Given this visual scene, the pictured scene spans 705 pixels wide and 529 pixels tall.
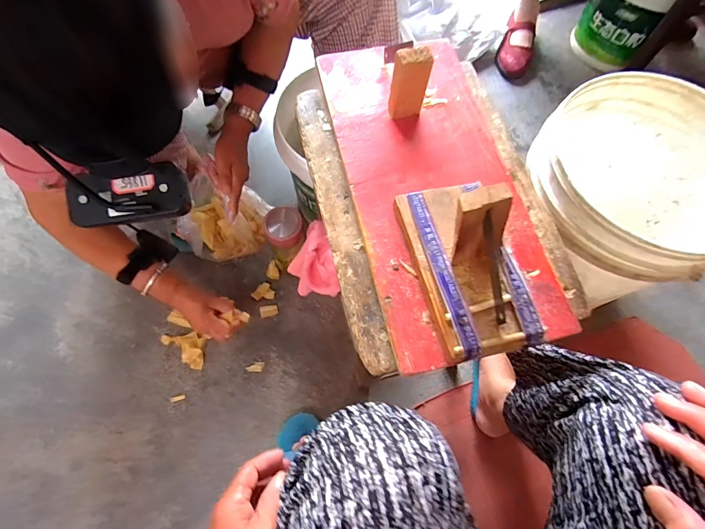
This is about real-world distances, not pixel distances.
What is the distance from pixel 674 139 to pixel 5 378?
1235mm

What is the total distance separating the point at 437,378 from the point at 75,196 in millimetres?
644

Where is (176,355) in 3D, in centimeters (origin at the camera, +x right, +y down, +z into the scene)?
(-34.2, 17.7, 75.8)

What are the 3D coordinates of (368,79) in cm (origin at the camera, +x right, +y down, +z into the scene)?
(1.9, -21.8, 45.9)

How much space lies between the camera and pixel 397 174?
0.404 meters

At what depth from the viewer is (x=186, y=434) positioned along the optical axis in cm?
70.6

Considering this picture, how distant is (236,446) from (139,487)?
16.3 centimetres

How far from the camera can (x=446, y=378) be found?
0.756 meters

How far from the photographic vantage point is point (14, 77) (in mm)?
243

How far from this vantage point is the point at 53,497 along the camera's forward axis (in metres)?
0.630

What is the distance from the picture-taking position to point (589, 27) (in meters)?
1.032

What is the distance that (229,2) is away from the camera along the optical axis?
49.5 cm

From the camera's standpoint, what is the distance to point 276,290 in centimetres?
81.6

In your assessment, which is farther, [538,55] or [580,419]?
[538,55]

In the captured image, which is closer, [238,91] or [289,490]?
[289,490]

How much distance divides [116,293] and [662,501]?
89.5 centimetres

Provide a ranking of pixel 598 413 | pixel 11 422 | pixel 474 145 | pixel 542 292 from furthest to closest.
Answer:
pixel 11 422
pixel 474 145
pixel 542 292
pixel 598 413

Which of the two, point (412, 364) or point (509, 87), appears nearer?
point (412, 364)

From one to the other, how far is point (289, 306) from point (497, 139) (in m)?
0.521

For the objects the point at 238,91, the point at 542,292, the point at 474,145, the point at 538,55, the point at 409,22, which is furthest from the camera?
the point at 538,55

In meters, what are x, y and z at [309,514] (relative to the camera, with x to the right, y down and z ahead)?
(-0.030, 0.173, 0.270)

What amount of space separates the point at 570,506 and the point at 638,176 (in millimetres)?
613

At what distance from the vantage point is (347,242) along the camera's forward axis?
389 millimetres
